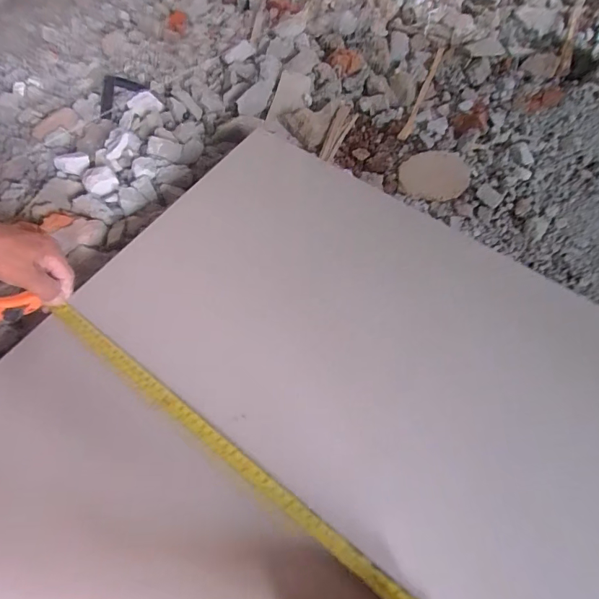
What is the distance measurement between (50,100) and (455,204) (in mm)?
698

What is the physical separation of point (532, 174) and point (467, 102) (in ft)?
0.568

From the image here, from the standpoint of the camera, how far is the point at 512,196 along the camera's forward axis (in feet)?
1.949

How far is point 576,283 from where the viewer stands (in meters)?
0.523

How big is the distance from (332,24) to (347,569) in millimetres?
870

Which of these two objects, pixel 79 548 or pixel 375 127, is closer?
pixel 79 548

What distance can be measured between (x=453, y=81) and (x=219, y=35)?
1.486 ft

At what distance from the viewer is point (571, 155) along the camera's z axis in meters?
0.619

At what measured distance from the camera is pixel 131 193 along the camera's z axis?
2.009ft

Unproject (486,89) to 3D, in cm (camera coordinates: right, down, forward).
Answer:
(31.7, -35.5, 70.9)

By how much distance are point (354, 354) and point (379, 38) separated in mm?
617

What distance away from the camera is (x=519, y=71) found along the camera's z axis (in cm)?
71.3

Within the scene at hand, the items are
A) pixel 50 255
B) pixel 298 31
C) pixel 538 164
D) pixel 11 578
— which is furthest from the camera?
pixel 298 31

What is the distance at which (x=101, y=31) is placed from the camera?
813mm

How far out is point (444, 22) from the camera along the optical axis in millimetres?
794

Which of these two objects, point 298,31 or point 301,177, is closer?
point 301,177

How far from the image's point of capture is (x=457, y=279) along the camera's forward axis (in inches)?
19.31

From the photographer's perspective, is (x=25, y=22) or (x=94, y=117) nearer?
(x=94, y=117)

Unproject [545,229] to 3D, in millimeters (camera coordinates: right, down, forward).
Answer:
(331, -94, 564)

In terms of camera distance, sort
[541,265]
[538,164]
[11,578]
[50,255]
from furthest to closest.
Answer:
[538,164], [541,265], [50,255], [11,578]

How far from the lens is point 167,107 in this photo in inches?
27.78

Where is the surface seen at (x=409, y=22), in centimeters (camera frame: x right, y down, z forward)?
(20.9, -52.6, 79.6)

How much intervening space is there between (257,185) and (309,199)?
0.071 metres
